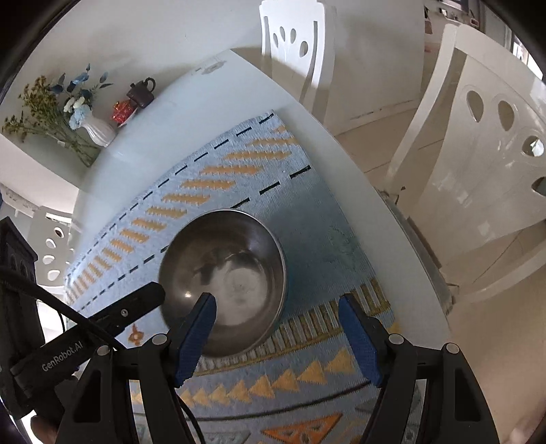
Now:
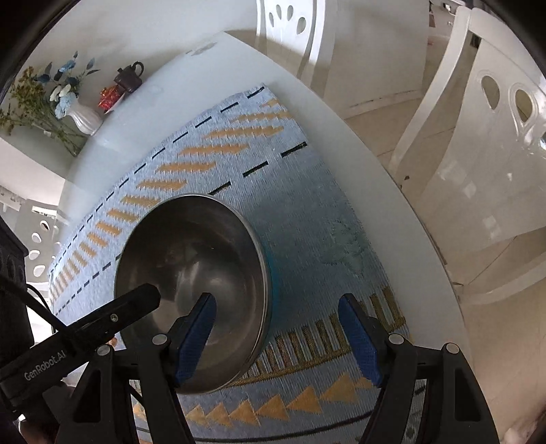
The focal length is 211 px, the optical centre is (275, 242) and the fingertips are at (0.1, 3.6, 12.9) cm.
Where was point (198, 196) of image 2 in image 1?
[229, 210]
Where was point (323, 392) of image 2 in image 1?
[326, 365]
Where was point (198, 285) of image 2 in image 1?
[228, 280]
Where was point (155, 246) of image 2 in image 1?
[193, 249]
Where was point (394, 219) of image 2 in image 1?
[380, 227]
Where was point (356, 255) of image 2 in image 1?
[349, 255]
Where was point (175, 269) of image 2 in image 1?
[208, 268]
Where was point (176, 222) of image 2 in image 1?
[210, 231]
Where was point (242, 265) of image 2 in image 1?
[263, 262]
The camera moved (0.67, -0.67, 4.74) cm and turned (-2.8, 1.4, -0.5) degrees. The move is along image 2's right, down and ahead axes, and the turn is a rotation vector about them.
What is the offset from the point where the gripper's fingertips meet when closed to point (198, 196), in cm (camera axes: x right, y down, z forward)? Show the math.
In image 1: (229, 210)
Lens distortion: too large to triangulate
Depth by eye ≈ 11.4 cm
Right of the camera ≈ -4.5 cm
Down from the camera ≈ -2.7 cm
Offset = (right, down, depth) − fingertips = (-4.5, -2.7, 11.4) − (0.1, 3.6, 12.9) = (-4.6, -6.3, -1.5) cm
Between the fingers? no
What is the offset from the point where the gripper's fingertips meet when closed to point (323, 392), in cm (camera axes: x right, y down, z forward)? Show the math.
In image 1: (326, 365)
Lens distortion: too large to triangulate
Depth by eye ≈ 12.1 cm
Right of the camera ≈ 3.4 cm
Down from the camera ≈ 10.8 cm
Offset = (right, down, depth) − fingertips = (3.4, 10.8, 12.1) − (0.1, 3.6, 12.9) = (3.3, 7.2, -0.8) cm
Between the fingers? no
